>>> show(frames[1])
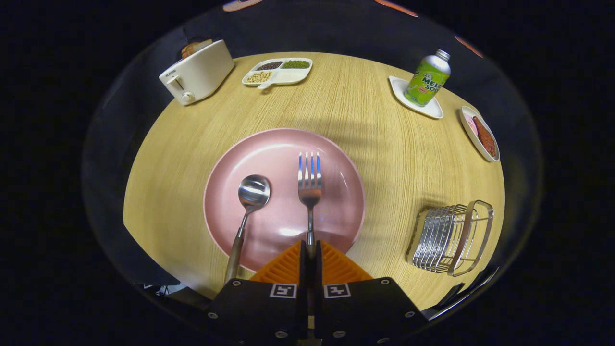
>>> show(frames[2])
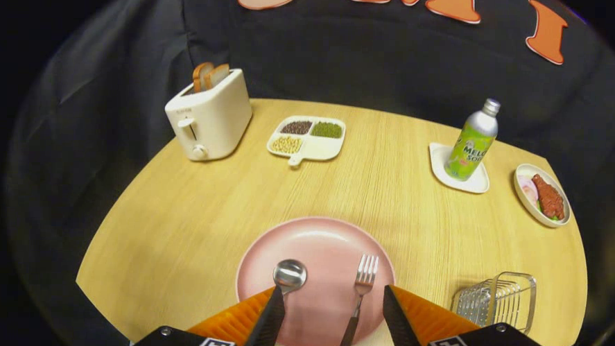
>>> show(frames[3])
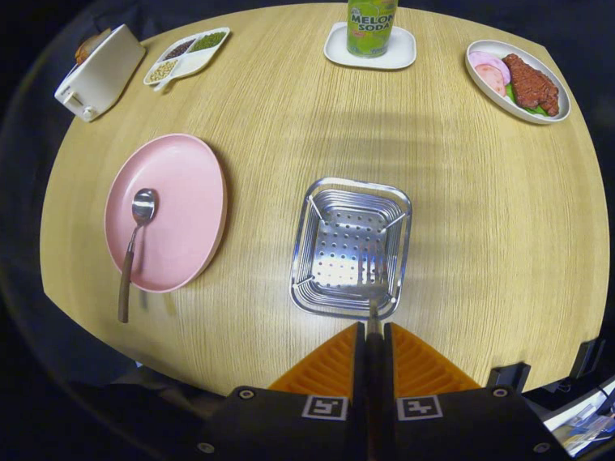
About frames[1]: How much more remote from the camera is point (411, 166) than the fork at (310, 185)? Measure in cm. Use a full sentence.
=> Relative to the camera, point (411, 166) is deeper than the fork at (310, 185) by 3.8 cm.
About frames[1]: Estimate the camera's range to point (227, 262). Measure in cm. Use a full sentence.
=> In camera coordinates, point (227, 262) has a depth of 18.6 cm.
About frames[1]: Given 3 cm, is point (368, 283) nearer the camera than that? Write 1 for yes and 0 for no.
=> 0
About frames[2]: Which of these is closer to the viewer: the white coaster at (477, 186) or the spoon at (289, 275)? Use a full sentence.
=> In the depth comparison of the white coaster at (477, 186) and the spoon at (289, 275), the closer one is the spoon.
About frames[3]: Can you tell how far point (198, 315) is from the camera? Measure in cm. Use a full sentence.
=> From the lens, point (198, 315) is about 30.0 cm away.
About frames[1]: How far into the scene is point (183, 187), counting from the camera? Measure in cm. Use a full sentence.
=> Looking through the camera, point (183, 187) is about 22.1 cm away.
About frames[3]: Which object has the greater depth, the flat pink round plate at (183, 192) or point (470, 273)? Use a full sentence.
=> In terms of distance to the camera, between the flat pink round plate at (183, 192) and point (470, 273) the larger belongs to the flat pink round plate at (183, 192).
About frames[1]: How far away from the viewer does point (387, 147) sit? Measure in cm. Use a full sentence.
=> The distance from the camera to point (387, 147) is 23.7 cm.
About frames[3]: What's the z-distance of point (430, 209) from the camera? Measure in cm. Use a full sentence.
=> The distance from the camera to point (430, 209) is 27.0 cm.
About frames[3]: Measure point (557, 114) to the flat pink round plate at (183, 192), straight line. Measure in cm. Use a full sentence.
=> Point (557, 114) and the flat pink round plate at (183, 192) sit about 56.3 cm from each other.
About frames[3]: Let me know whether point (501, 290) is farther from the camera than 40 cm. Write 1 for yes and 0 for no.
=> 0
